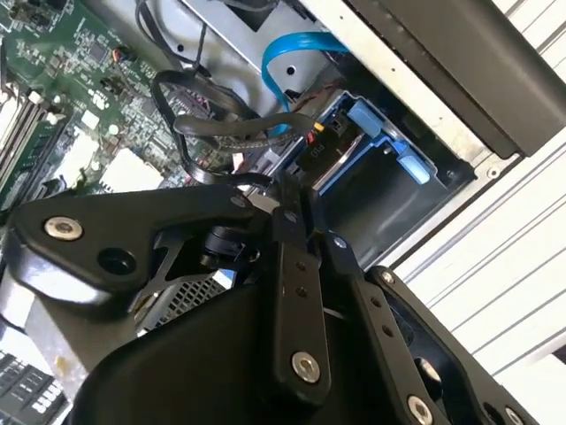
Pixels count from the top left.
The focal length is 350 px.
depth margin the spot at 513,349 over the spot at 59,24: 8.8 centimetres.
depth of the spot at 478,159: 14.5 centimetres.
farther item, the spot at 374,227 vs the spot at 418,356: The spot at 374,227.
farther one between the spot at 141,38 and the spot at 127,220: The spot at 141,38.
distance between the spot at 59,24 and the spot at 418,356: 35.0 centimetres.
